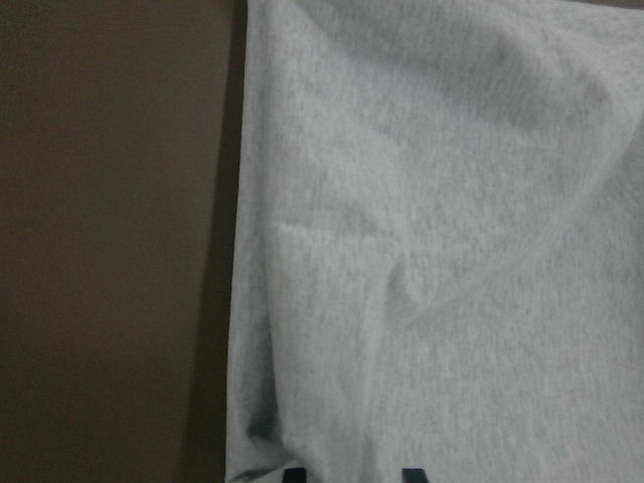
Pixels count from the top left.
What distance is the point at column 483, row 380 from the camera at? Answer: 21.7 cm
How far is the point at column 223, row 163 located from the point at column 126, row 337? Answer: 7.5 cm
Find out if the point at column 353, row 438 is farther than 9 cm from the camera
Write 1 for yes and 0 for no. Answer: 1
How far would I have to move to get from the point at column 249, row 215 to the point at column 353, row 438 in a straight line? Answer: 9.0 cm
